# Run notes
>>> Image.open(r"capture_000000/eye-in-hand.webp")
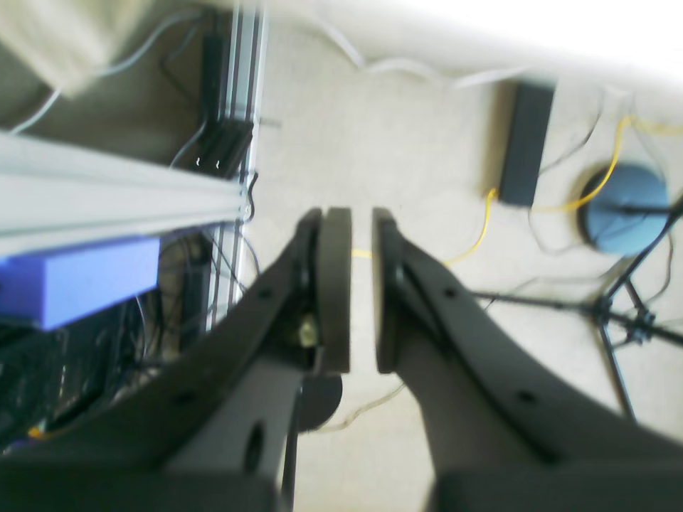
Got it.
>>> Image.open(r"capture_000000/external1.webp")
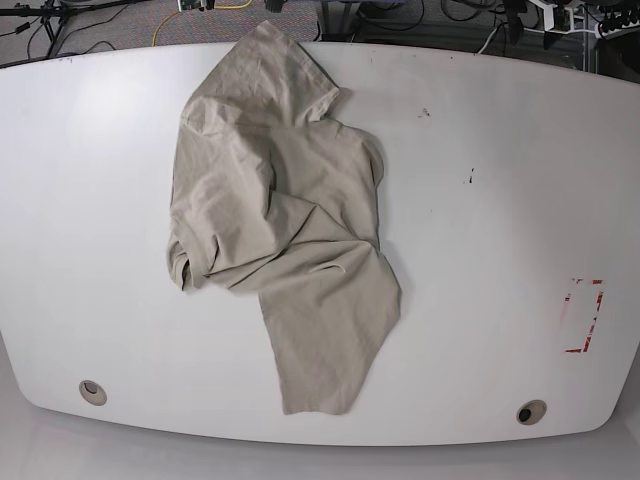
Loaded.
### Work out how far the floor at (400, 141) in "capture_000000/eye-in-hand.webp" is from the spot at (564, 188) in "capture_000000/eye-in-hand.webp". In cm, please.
Roughly 40.2 centimetres.

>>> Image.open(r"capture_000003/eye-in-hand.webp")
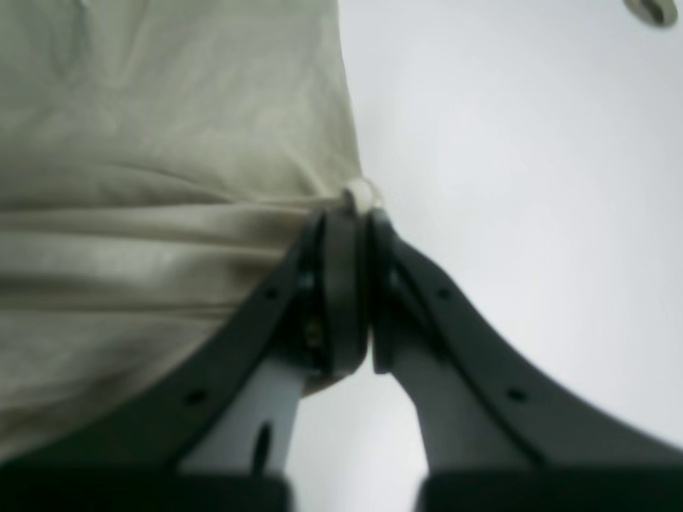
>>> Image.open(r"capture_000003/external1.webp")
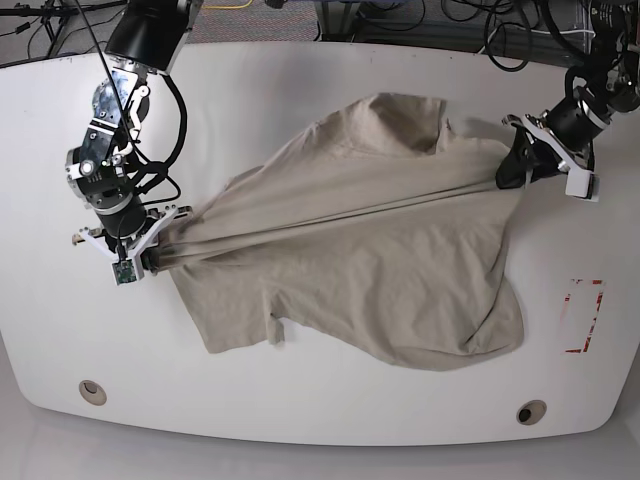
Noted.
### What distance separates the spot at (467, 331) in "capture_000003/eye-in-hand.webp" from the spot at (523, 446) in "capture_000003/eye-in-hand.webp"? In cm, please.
Roughly 2.4 centimetres.

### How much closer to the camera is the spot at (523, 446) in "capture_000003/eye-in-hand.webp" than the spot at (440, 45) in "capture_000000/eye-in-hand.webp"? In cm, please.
76.0 centimetres.

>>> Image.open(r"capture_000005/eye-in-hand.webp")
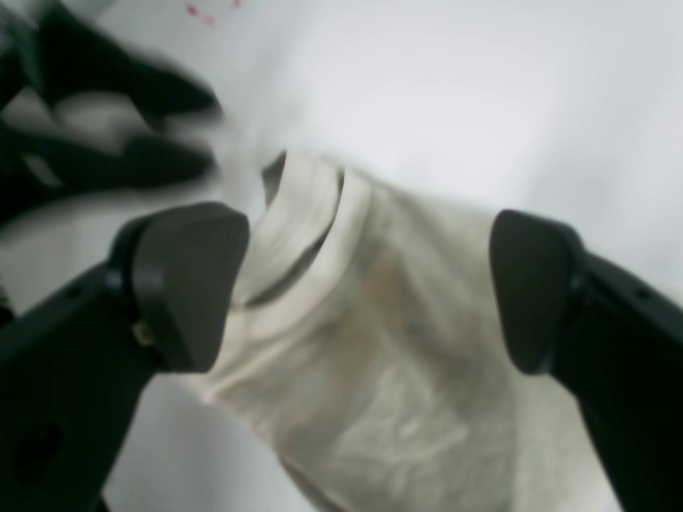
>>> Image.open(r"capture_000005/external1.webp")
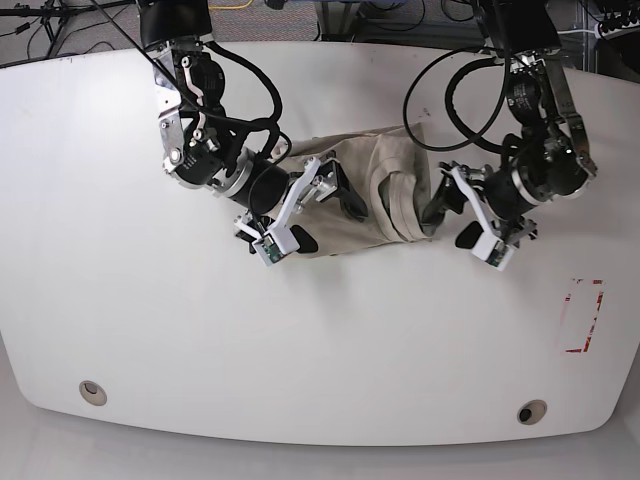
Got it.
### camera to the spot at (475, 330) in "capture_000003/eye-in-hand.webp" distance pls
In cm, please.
Roughly 7.3 centimetres.

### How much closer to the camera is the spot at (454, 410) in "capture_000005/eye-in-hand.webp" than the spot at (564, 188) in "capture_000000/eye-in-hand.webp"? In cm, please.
64.2 centimetres.

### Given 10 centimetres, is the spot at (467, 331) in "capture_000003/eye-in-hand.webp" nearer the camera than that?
Yes.

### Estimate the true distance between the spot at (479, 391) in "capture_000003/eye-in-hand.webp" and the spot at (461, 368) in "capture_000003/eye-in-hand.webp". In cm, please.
Roughly 0.6 centimetres.

